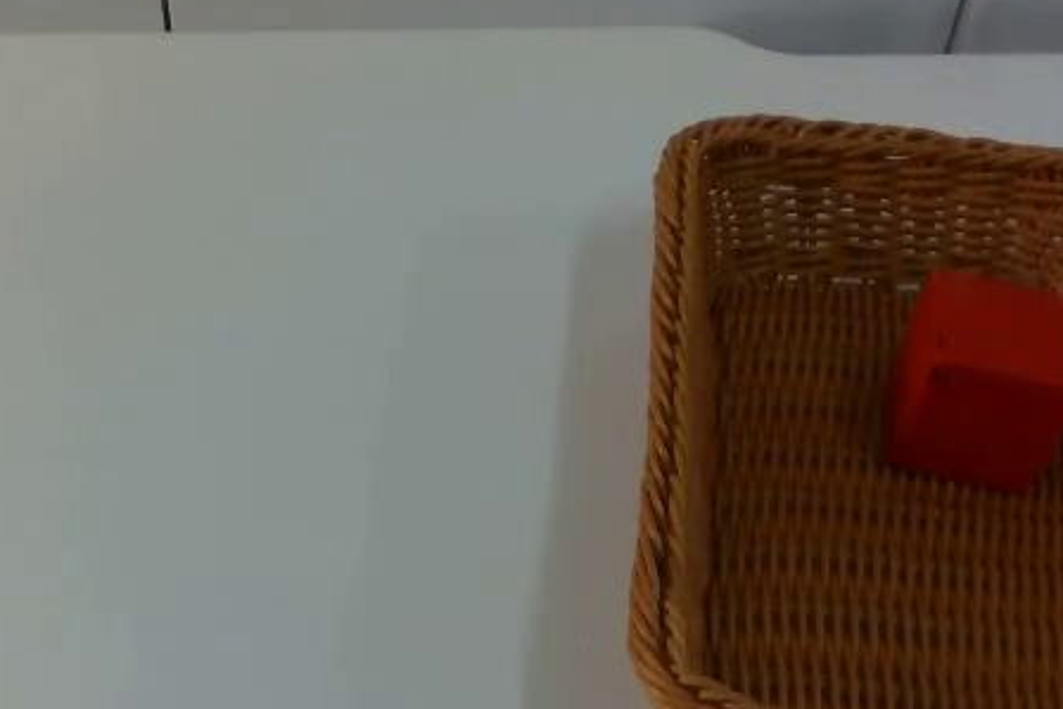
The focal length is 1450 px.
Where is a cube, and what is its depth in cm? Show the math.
Location: (988, 378)
Endpoints: (966, 482), (1016, 284)
Span in the image = √((1016 − 966)² + (482 − 284)²) = 204 px
Physical span ≈ 7.0 cm
Distance from the camera = focal length × physical span / span in the image = 1450 × 7.0 / 204 = 49.8 cm
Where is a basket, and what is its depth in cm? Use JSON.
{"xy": [667, 563], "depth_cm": 43.4}
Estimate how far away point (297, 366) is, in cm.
58.9
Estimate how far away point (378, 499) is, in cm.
54.1
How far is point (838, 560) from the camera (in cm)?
50.2
